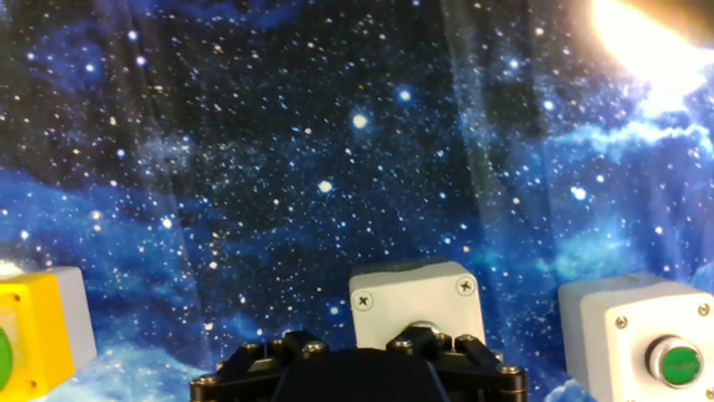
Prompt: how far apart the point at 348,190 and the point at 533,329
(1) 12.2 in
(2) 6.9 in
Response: (2) 6.9 in

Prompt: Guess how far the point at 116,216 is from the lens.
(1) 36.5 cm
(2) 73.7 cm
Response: (1) 36.5 cm

